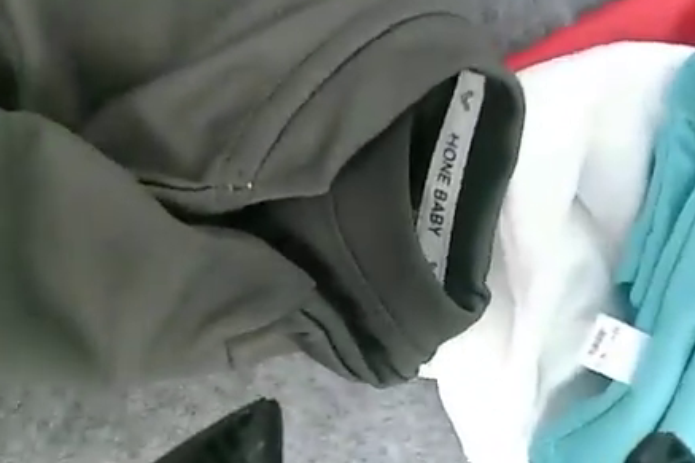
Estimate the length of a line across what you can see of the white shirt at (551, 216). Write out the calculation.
True size ≈ 13.1 cm
Endpoints: (467, 458), (612, 43)
Size in pixels = √((612 - 467)² + (458 - 43)²) = 440 px
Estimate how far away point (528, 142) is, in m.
0.19
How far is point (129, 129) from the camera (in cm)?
16.8
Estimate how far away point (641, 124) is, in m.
0.18
